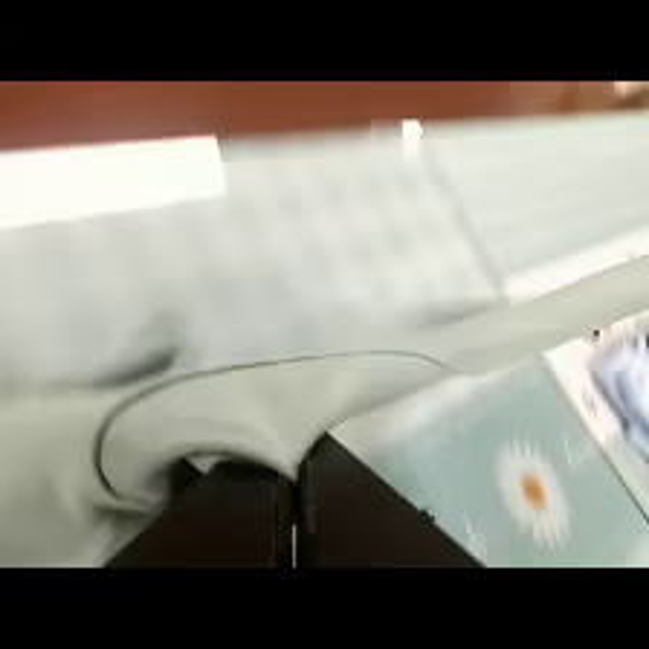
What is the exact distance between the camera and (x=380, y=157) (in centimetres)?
99.7

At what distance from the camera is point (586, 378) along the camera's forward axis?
3.415 ft

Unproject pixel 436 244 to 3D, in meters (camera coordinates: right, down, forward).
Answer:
(0.189, -0.129, 0.983)

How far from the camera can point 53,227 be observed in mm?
653

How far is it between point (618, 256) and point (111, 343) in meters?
1.01

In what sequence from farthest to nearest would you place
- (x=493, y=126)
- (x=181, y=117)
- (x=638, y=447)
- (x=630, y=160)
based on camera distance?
(x=630, y=160) → (x=493, y=126) → (x=638, y=447) → (x=181, y=117)

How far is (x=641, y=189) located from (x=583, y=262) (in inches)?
16.26

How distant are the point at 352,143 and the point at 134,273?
42.8 centimetres

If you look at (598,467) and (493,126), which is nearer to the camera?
(598,467)

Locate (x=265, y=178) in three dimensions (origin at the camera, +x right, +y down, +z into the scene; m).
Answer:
(-0.045, -0.190, 0.839)

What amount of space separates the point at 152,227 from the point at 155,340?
0.411ft

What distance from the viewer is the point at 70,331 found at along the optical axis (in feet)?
2.06

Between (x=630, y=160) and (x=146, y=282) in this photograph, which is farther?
(x=630, y=160)

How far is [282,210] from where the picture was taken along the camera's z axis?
2.744 feet

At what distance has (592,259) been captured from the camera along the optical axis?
4.023ft

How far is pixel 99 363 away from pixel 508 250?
69.8cm

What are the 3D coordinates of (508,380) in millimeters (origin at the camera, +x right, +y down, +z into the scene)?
(278, 61, 939)

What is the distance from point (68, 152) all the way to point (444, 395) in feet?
1.68

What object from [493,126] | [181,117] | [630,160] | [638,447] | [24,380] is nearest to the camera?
[24,380]

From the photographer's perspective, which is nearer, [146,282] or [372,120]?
[146,282]

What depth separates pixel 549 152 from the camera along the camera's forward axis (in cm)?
132.1

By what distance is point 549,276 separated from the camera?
112.0 cm

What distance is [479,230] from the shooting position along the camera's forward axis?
1.06 m
